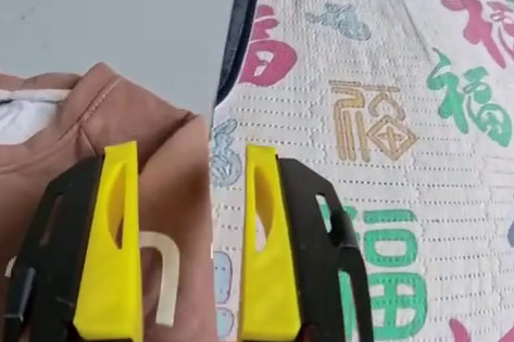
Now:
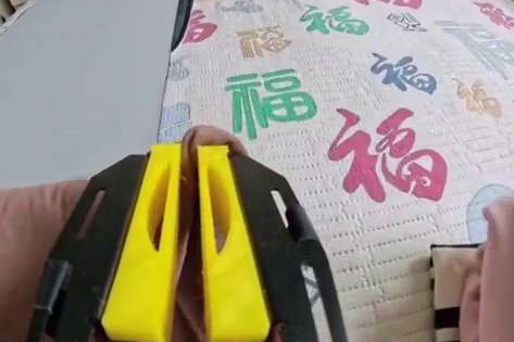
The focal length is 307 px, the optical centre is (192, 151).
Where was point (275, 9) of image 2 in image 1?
[389, 42]
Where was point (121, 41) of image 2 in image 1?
[132, 52]
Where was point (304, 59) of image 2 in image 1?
[433, 189]
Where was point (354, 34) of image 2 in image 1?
[498, 142]
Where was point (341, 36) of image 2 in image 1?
[482, 143]
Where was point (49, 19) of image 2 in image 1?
out of view
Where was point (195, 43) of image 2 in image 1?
[260, 90]
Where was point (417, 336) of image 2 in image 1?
out of view
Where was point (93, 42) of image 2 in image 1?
[90, 41]
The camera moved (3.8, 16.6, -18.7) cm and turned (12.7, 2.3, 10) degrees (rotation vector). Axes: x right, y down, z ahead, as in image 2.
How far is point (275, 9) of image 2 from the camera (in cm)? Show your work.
In image 1: (389, 42)
Lens distortion: too large to triangulate
Depth by eye: about 50.4 cm
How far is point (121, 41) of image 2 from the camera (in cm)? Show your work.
In image 1: (132, 52)
Lens distortion: too large to triangulate
Depth by eye: about 49.4 cm
